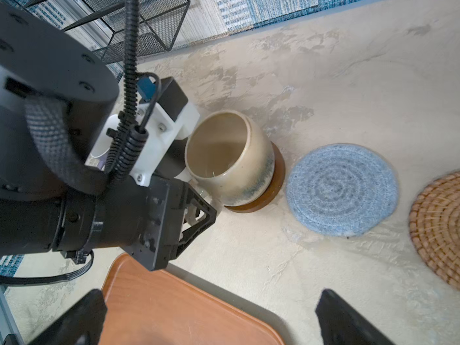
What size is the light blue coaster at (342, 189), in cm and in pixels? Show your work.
True span ≈ 10.4 cm
Edges: (338, 236), (345, 143)
Span in pixels = sqrt((345 - 338)^2 + (236 - 143)^2) = 93 px
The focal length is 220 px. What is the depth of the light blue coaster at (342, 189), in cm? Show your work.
Distance = focal length * true span / span in pixels = 220 * 10.4 / 93 = 24.6 cm
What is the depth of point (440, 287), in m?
0.18
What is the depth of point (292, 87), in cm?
34.3
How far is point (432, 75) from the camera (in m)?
0.25
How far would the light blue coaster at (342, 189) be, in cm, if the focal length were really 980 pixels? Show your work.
Distance = focal length * true span / span in pixels = 980 * 10.4 / 93 = 109.6 cm
